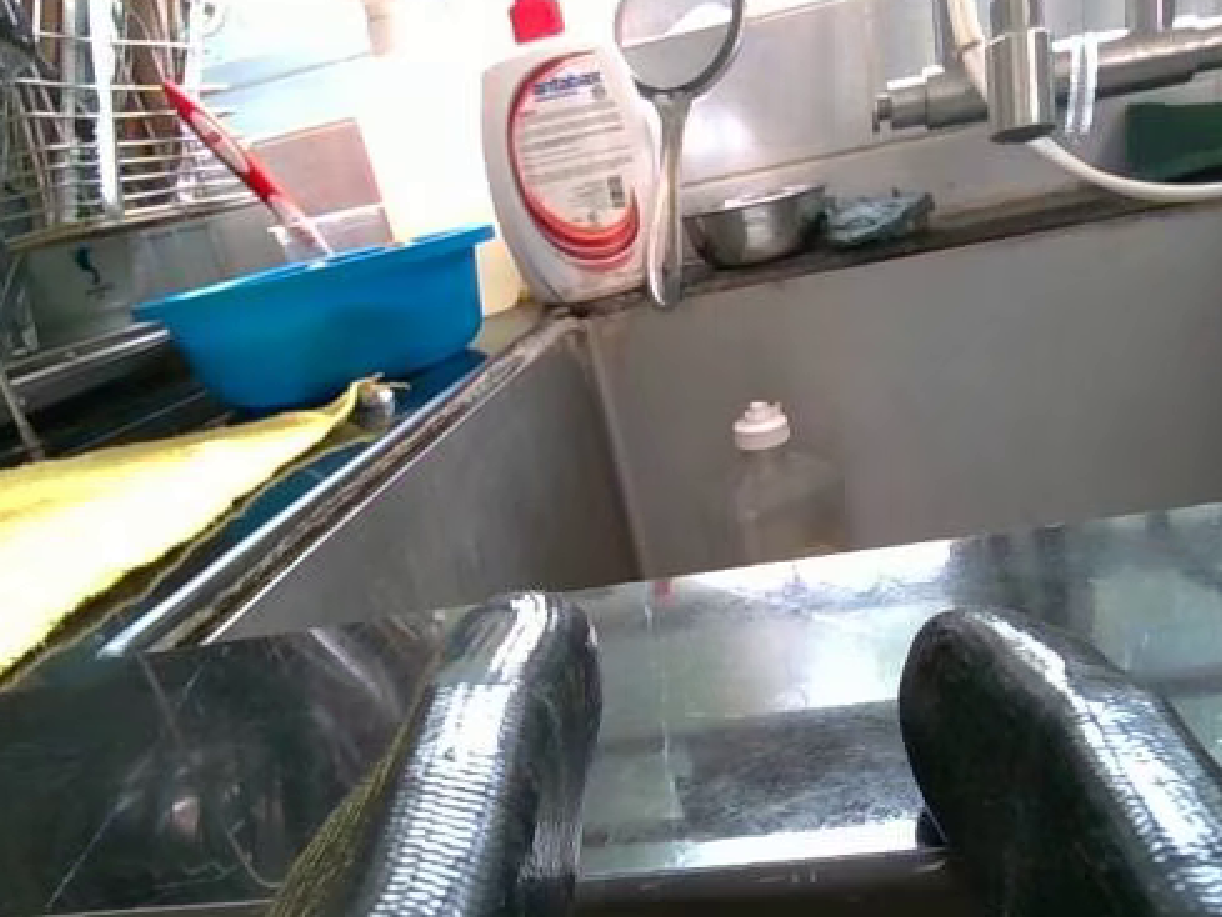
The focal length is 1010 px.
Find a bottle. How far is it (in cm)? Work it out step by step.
Location: (571, 146)
Edge pixels: (485, 150), (652, 137)
Size in pixels = √((652 - 485)² + (150 - 137)²) = 168 px
Physical size ≈ 9.1 cm
Depth = focal length · physical size / size in pixels = 1010 · 9.1 / 168 = 54.7 cm
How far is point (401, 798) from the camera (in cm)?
6.3
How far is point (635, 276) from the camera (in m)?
0.569
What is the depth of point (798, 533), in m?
0.542
